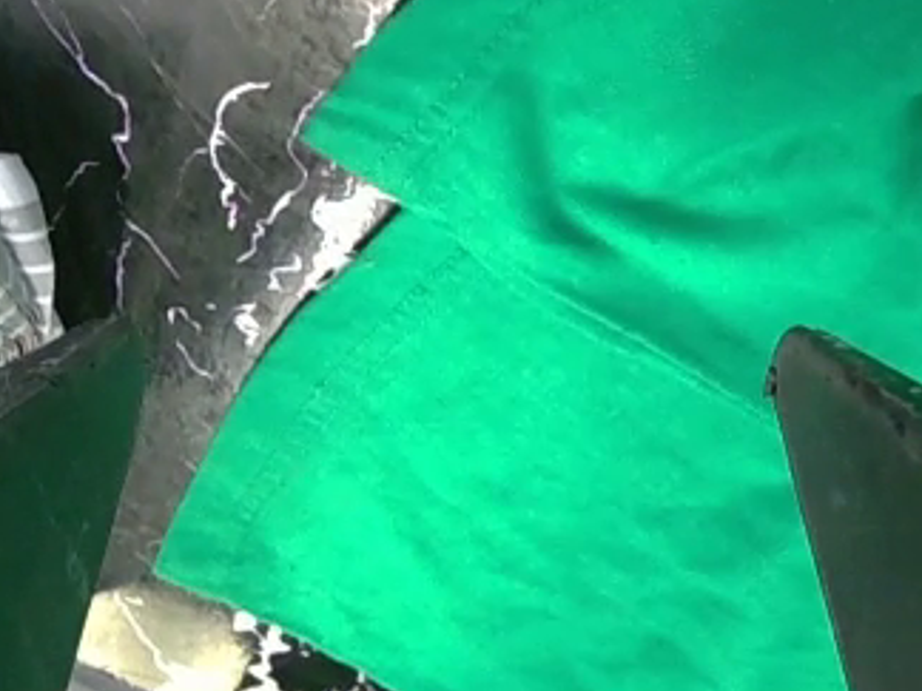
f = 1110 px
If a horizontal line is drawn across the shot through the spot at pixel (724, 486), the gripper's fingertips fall above it.
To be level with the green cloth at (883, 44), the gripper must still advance 39 millimeters.
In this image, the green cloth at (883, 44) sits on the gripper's right.
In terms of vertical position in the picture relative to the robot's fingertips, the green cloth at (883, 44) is further up.
